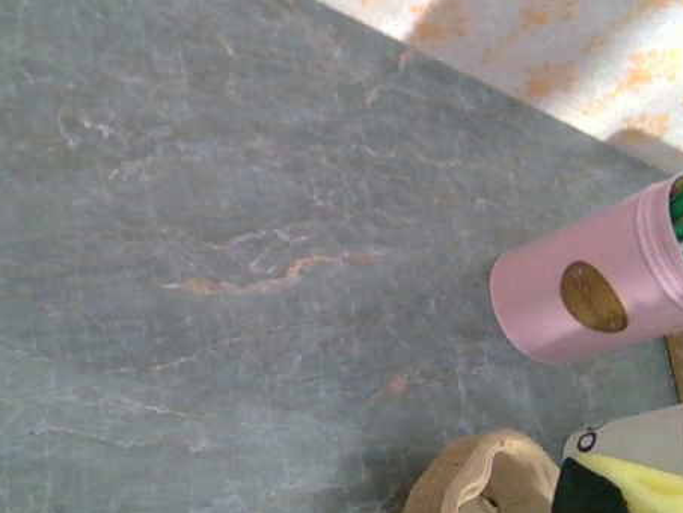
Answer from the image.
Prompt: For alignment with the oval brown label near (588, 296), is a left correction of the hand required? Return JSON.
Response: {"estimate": false}

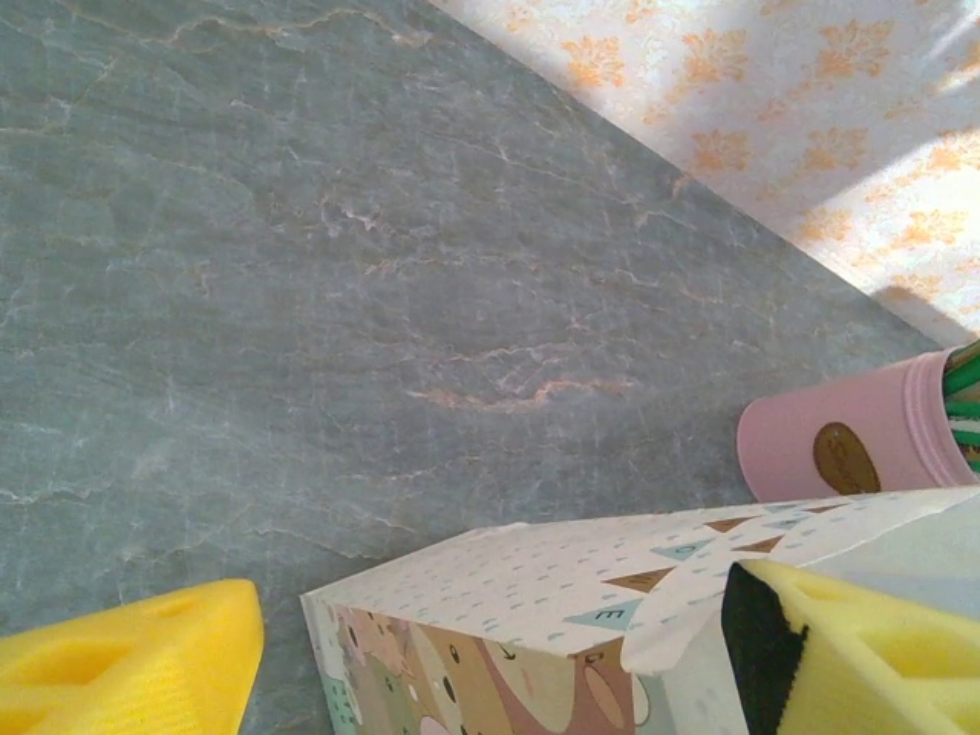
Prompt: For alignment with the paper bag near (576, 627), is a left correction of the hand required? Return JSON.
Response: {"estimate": false}

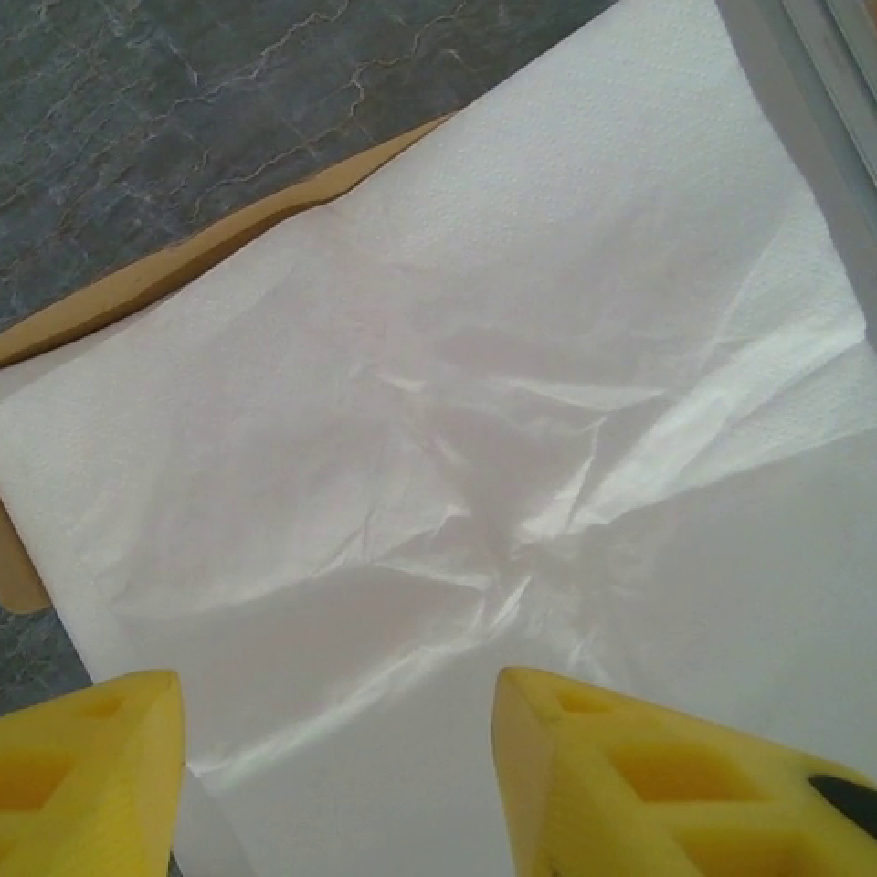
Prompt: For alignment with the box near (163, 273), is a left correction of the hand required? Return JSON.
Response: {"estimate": true}

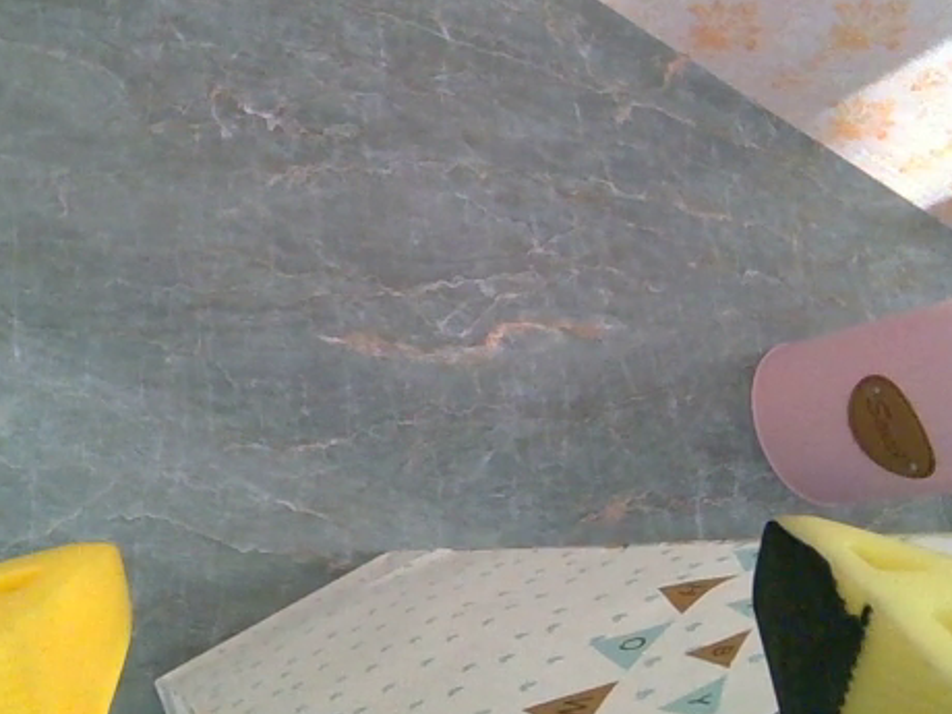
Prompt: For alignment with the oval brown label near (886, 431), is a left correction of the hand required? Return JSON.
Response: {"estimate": false}

